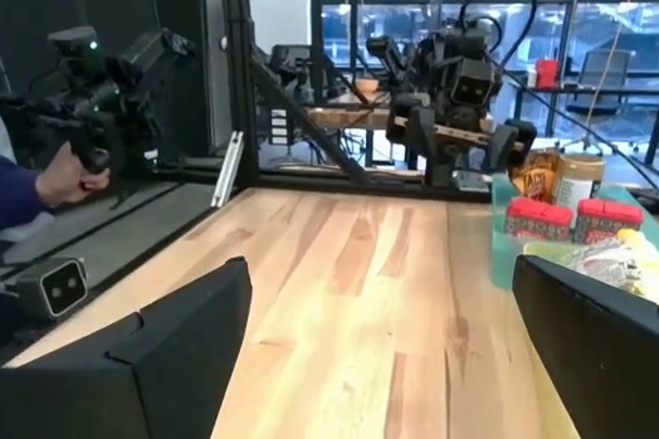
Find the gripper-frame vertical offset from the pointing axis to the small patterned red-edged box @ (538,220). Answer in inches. Shift 4.5 in down.
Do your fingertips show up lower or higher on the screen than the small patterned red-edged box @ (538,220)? In the image, the fingertips appear lower than the small patterned red-edged box @ (538,220).
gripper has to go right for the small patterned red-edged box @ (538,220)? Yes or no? yes
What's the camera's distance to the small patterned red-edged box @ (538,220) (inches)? Looks like 17.7 in.
